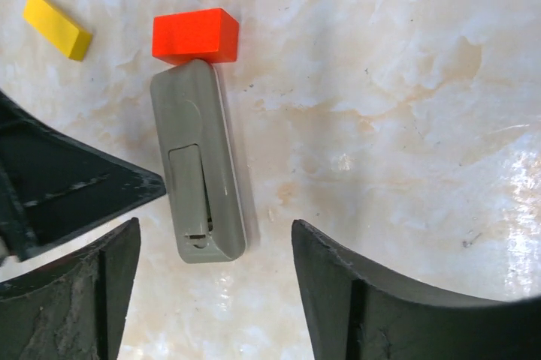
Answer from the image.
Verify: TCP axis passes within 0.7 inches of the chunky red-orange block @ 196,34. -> no
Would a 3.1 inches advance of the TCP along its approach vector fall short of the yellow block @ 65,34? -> yes
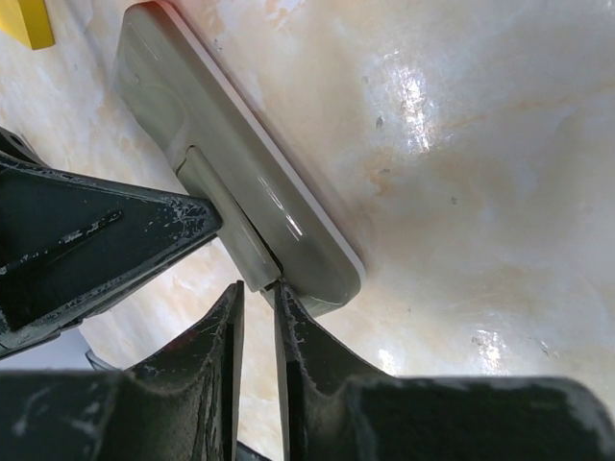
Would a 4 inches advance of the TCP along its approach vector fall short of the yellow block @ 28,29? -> yes
